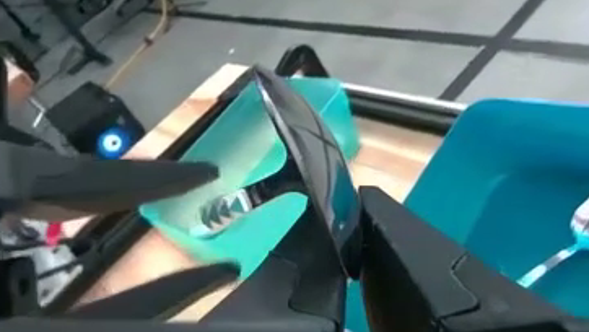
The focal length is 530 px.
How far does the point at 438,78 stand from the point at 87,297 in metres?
1.613

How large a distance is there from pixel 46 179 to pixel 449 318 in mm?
133

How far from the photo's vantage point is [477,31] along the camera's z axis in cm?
199.2

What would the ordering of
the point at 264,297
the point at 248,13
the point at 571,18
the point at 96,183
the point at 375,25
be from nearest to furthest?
1. the point at 264,297
2. the point at 96,183
3. the point at 571,18
4. the point at 375,25
5. the point at 248,13

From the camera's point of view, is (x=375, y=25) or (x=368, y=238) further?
(x=375, y=25)

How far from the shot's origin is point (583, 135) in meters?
0.324

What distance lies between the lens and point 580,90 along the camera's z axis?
1.536m

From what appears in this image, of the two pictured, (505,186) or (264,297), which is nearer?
(264,297)

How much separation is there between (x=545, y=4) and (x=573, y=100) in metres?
0.578

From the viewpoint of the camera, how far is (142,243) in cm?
55.7

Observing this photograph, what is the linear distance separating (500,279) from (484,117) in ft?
1.028

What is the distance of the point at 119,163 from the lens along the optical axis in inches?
6.30

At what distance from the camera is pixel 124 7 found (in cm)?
428.8

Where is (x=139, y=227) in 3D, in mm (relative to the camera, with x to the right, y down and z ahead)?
(-162, 63, 566)

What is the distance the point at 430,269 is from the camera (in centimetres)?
7.0

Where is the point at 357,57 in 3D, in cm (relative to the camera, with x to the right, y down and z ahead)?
(27.7, -47.7, 228.9)

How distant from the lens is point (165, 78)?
3.198m

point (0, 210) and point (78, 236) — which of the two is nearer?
point (0, 210)

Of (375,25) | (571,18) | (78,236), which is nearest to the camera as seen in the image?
(78,236)

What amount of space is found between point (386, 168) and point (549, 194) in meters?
0.141

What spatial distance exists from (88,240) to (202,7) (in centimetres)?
355.4

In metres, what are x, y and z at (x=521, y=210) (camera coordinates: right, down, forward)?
(0.154, 0.030, 0.357)

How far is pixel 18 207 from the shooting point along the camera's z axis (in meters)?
0.162
